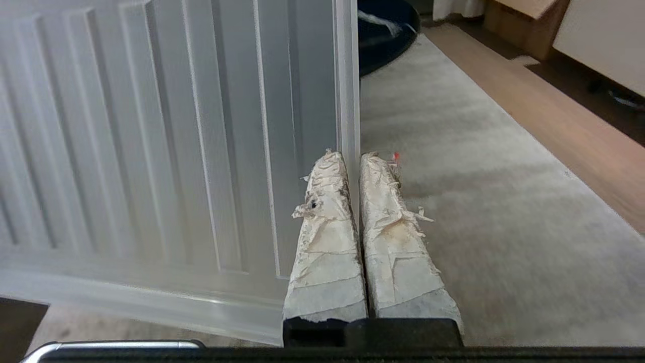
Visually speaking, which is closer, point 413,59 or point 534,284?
point 534,284

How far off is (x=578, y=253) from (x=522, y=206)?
7.00 inches

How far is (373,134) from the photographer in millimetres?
1241

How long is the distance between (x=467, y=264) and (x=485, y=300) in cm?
9.6

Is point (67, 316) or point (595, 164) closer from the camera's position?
point (67, 316)

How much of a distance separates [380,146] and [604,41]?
94.8 centimetres

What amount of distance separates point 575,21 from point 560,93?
28.5cm

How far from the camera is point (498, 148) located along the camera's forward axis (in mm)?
1134

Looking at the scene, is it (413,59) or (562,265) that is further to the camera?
(413,59)

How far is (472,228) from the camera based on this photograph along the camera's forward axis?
35.02 inches

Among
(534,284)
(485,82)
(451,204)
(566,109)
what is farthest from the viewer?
(485,82)

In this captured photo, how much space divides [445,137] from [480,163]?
171 mm

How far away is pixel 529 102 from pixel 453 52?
1.818 feet

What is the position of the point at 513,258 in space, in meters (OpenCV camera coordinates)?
(0.481, 0.195, 0.816)

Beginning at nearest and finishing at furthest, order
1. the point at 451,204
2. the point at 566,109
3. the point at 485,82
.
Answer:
the point at 451,204 < the point at 566,109 < the point at 485,82

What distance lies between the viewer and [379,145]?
1187 mm

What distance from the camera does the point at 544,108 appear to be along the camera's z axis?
1296mm

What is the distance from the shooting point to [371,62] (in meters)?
0.722

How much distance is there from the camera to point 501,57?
1.652 metres

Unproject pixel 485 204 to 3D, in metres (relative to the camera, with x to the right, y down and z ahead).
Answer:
(0.478, 0.067, 0.951)

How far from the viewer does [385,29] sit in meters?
0.831

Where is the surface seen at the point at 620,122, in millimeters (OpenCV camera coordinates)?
(1108, -220, 1201)

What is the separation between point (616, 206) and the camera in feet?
3.021
